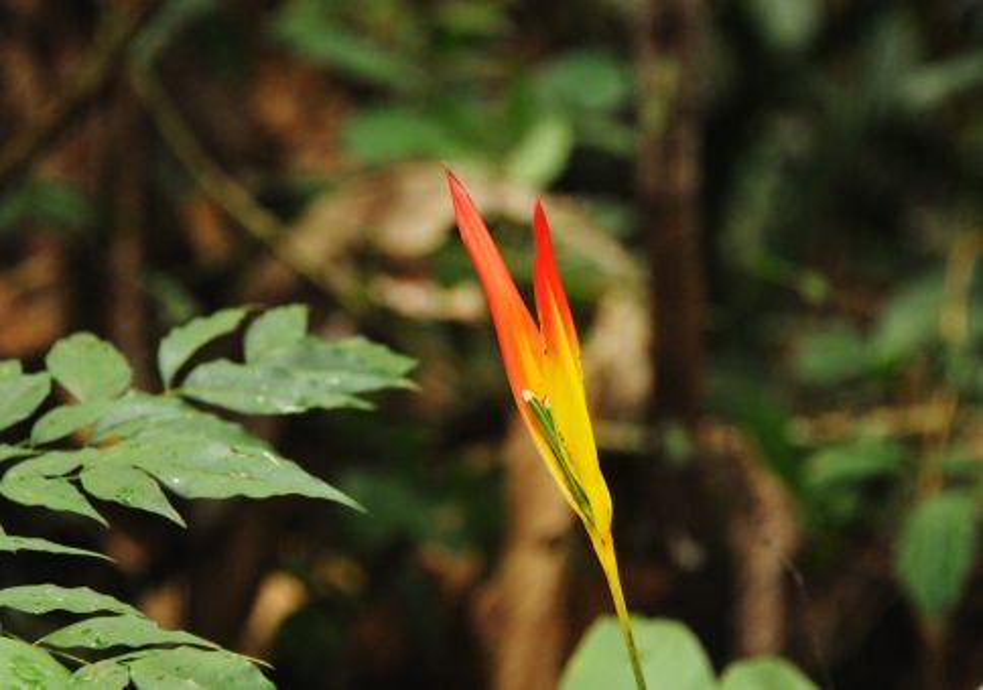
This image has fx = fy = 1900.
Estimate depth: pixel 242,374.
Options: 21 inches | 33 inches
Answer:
21 inches
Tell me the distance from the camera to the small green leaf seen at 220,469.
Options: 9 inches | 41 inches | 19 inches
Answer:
19 inches
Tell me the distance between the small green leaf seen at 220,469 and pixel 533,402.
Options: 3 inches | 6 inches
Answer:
3 inches
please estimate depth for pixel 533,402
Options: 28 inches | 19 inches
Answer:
19 inches
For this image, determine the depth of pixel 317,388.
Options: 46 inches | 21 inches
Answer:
21 inches
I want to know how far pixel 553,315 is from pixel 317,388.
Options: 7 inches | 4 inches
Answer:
4 inches
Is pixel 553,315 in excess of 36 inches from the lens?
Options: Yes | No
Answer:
No
